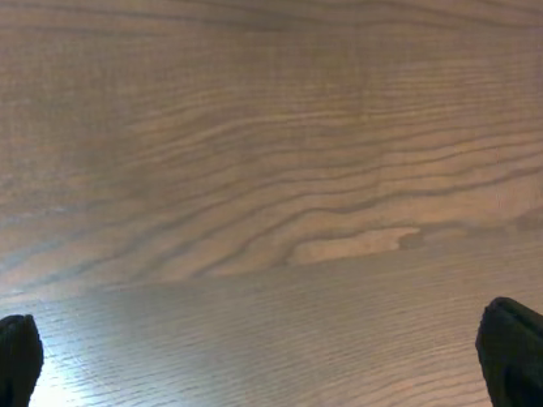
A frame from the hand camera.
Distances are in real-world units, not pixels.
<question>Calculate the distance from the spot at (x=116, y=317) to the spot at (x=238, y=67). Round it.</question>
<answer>22 cm</answer>
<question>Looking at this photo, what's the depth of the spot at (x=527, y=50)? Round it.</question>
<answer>42 cm</answer>
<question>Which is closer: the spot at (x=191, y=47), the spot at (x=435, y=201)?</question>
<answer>The spot at (x=191, y=47)</answer>
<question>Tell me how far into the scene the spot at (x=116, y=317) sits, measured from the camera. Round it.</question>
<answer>32 cm</answer>
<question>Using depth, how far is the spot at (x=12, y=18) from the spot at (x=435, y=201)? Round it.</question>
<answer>38 cm</answer>
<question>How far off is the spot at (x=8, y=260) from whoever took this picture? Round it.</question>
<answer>30 cm</answer>
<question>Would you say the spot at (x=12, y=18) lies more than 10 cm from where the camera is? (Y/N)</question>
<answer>Y</answer>
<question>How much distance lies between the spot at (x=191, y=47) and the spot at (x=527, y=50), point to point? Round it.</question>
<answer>32 cm</answer>
